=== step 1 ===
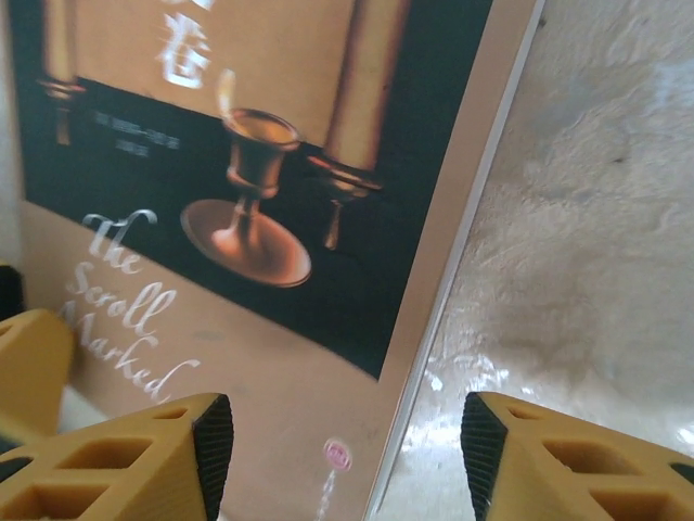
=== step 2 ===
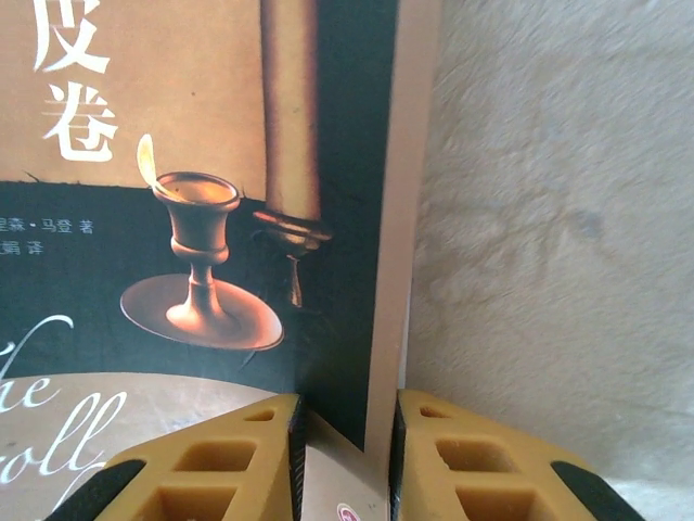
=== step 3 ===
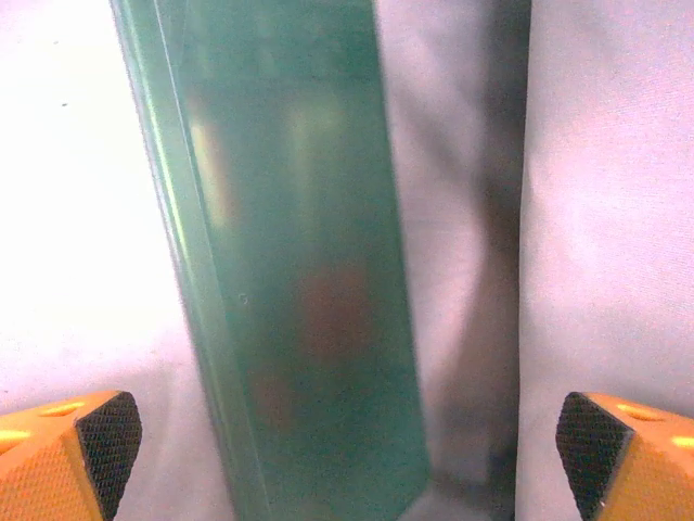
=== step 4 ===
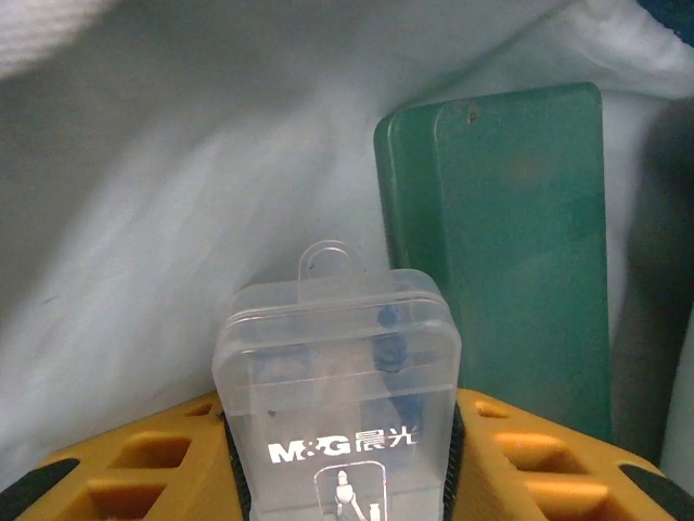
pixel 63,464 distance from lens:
6.2 cm.
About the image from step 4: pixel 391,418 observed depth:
7.6 cm.
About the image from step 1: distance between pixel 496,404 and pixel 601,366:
3.0 cm.
